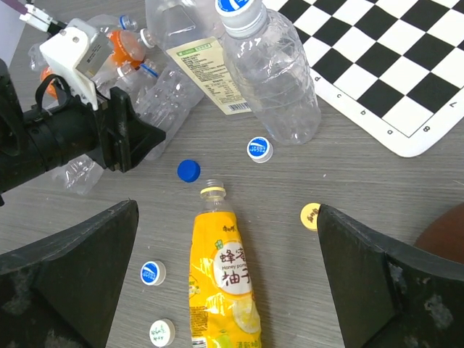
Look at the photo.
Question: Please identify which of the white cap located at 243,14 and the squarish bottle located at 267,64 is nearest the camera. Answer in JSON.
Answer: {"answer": "white cap"}

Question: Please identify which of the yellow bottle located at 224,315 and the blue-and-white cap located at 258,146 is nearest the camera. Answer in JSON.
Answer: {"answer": "yellow bottle"}

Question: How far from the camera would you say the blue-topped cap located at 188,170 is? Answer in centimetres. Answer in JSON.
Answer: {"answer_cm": 42}

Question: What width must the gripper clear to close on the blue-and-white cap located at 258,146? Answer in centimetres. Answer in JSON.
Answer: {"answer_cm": 3}

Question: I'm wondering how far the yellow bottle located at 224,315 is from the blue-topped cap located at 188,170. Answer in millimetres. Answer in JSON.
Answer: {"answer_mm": 192}

